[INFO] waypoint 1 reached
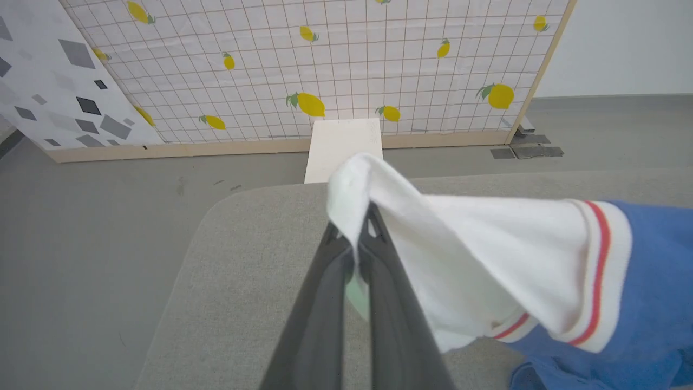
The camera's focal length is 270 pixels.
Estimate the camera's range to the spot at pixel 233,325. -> The spot at pixel 233,325 has a depth from the camera of 29.6 centimeters.
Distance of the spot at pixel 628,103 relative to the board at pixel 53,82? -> In the real scene, the board at pixel 53,82 and the spot at pixel 628,103 are separated by 191.6 centimeters, point to point.
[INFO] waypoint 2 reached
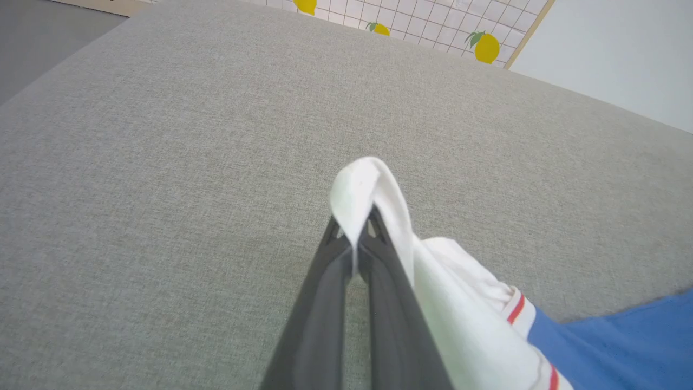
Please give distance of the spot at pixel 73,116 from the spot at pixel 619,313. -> The actual distance between the spot at pixel 73,116 and the spot at pixel 619,313 is close to 43.3 centimeters.
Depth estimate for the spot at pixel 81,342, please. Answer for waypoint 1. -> The z-distance from the camera to the spot at pixel 81,342 is 61.3 centimeters.
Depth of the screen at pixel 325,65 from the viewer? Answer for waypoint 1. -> The depth of the screen at pixel 325,65 is 70.6 centimeters.
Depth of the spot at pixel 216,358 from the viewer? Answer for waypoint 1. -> From where the picture was taken, the spot at pixel 216,358 is about 27.7 centimeters away.
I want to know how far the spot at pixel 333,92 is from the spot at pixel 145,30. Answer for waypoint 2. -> The actual distance between the spot at pixel 333,92 and the spot at pixel 145,30 is close to 22.4 centimeters.
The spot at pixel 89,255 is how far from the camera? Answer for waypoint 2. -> The camera is separated from the spot at pixel 89,255 by 14.9 centimeters.
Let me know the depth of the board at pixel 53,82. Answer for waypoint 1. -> From where the picture was taken, the board at pixel 53,82 is about 73.1 centimeters away.
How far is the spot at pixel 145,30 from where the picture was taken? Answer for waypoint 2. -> The spot at pixel 145,30 has a depth from the camera of 28.4 centimeters.
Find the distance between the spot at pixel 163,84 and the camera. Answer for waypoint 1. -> The picture puts the spot at pixel 163,84 at a depth of 75.1 centimeters.
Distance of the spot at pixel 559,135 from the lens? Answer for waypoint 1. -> The spot at pixel 559,135 is at a depth of 90.0 centimeters.
